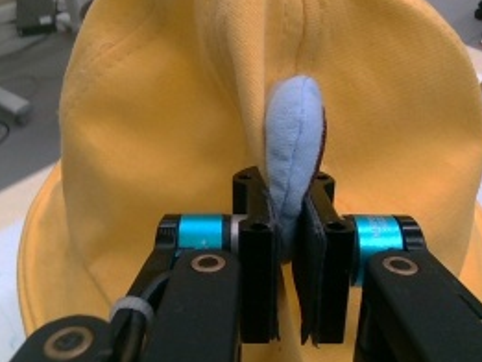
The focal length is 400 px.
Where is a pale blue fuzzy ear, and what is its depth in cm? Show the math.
Location: (296, 111)
Opposite edges: (268, 168), (318, 168)
Size in the image = 318 - 268 = 50 px
Actual size ≈ 1.3 cm
Distance = focal length × actual size / size in the image = 400 × 1.3 / 50 = 10.4 cm
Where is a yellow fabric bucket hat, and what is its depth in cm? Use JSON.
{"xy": [316, 23], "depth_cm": 13.3}
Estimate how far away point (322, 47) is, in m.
0.138
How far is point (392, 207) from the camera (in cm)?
14.5
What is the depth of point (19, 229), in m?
0.387
